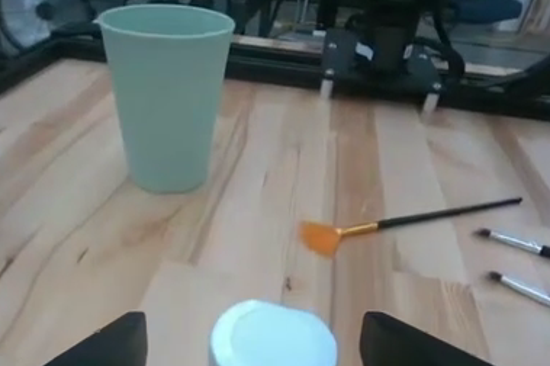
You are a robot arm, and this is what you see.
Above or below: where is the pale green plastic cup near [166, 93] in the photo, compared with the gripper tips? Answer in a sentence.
The pale green plastic cup near [166, 93] appears above the gripper tips in the photo.
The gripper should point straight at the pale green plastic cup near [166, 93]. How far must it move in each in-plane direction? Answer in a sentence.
Translate 0.042 metres to the left and 0.047 metres up.
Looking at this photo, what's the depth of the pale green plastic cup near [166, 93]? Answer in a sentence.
It's about 0.276 metres away.
